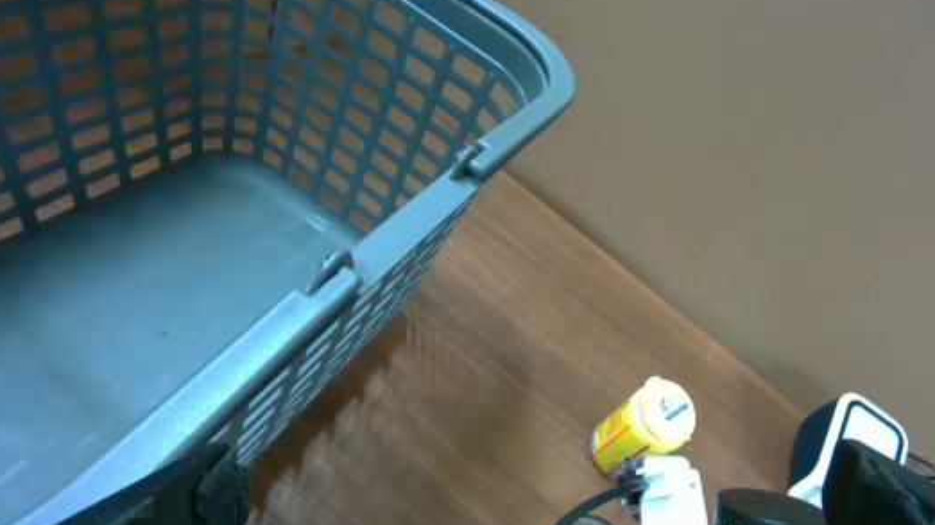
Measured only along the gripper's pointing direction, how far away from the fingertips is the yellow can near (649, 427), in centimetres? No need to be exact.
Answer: 30
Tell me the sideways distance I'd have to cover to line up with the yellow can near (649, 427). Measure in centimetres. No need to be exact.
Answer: right by 9
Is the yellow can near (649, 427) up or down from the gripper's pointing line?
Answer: down
